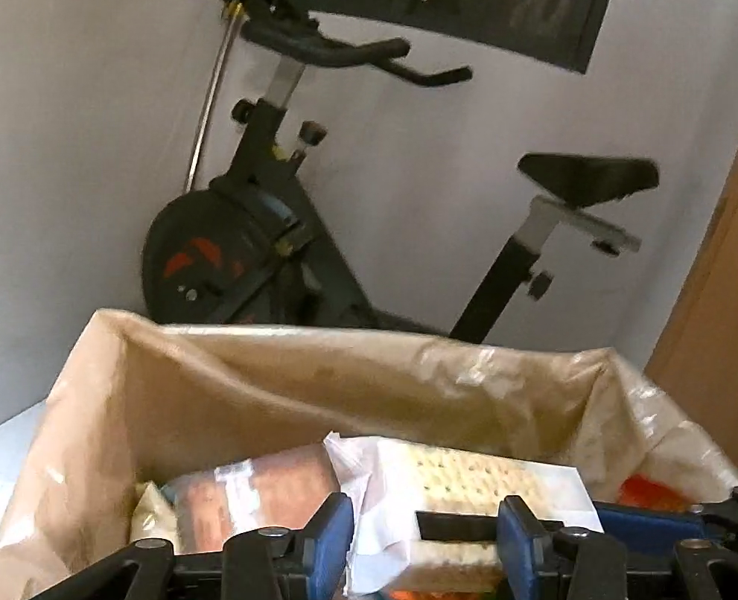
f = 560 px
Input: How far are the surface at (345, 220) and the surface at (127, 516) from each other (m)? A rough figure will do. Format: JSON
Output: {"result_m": 1.3}
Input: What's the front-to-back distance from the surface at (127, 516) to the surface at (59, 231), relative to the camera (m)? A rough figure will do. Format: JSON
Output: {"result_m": 1.0}
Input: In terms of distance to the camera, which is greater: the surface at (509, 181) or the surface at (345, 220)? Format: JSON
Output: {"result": "surface at (345, 220)"}
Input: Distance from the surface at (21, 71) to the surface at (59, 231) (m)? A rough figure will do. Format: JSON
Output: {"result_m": 0.4}
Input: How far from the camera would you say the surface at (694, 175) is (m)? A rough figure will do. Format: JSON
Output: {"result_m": 1.1}
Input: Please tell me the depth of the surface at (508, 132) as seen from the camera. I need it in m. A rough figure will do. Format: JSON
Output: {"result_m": 1.3}
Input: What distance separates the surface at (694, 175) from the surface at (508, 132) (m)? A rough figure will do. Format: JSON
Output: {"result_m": 0.5}
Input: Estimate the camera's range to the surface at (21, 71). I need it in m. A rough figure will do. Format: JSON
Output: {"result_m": 1.0}
